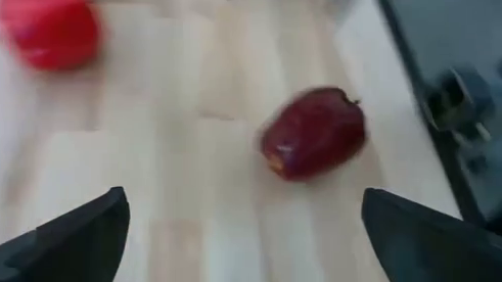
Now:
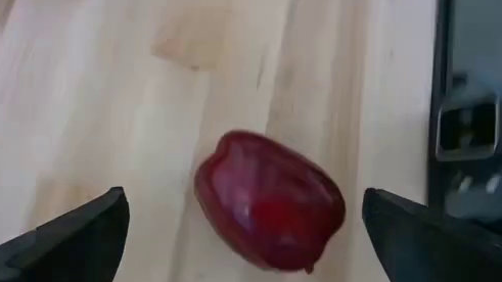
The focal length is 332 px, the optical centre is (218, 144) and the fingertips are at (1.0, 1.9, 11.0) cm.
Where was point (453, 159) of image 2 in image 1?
[448, 128]
